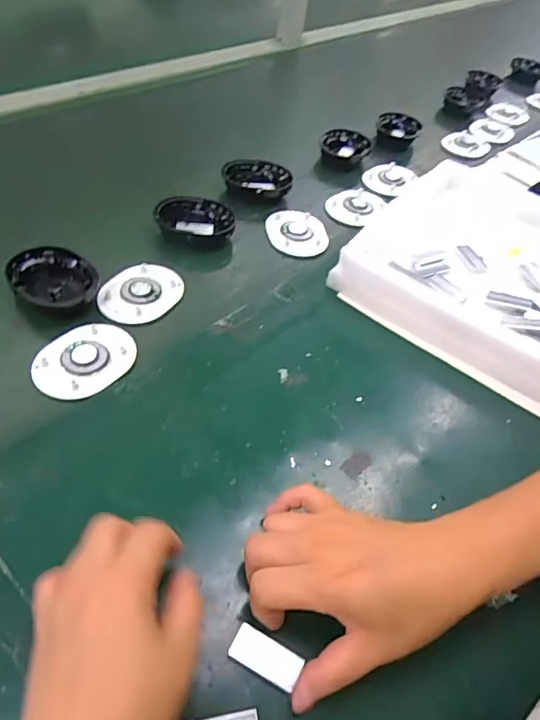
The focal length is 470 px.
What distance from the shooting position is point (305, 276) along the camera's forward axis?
519mm

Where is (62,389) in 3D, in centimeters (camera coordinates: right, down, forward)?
(-17.2, 2.6, 38.4)

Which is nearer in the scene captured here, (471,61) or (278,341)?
(278,341)

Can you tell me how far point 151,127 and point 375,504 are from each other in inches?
30.15

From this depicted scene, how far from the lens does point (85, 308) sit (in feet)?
1.463

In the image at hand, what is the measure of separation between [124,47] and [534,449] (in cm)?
128.3

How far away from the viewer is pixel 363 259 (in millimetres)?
490

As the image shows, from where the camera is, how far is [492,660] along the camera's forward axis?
288 mm

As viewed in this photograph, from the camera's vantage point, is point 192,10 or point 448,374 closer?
point 448,374

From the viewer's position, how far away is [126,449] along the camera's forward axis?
1.173ft

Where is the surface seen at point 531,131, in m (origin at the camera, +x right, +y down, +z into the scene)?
(0.462, -0.401, 0.892)

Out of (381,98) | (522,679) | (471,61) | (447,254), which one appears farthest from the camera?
(471,61)

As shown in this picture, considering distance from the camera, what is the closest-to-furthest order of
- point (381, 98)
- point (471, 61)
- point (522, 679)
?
point (522, 679) < point (381, 98) < point (471, 61)

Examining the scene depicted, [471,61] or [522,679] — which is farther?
[471,61]

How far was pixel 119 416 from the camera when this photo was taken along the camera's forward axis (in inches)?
14.70

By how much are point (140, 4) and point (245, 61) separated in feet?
1.520

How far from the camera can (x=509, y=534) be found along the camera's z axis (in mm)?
273

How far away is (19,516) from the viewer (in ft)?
1.007

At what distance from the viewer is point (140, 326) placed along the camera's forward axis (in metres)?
0.447

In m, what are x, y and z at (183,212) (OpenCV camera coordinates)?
(-0.102, -0.170, 0.565)

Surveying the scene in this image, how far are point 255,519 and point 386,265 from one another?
0.304m

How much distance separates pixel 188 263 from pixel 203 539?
0.312 m

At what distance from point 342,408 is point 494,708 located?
0.746ft
